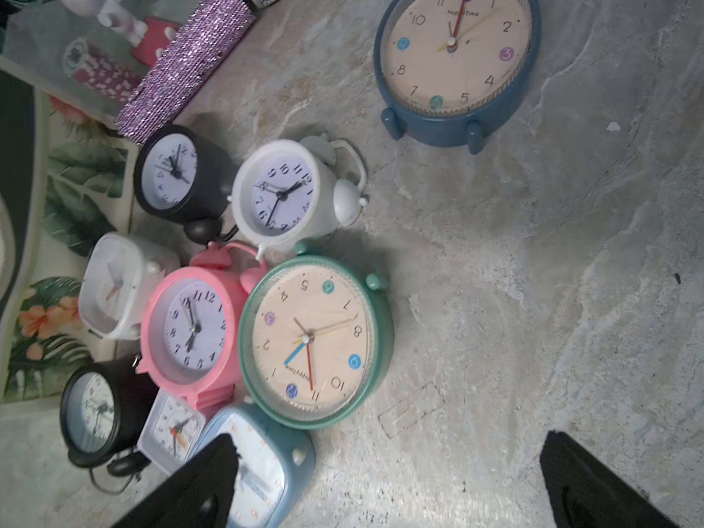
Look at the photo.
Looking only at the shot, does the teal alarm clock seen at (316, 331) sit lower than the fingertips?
no
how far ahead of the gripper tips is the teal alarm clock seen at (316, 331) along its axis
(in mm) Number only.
145
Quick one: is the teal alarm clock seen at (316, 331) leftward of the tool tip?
yes
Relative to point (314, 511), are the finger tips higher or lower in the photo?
higher
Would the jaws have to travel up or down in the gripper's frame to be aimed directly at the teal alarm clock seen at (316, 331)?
down
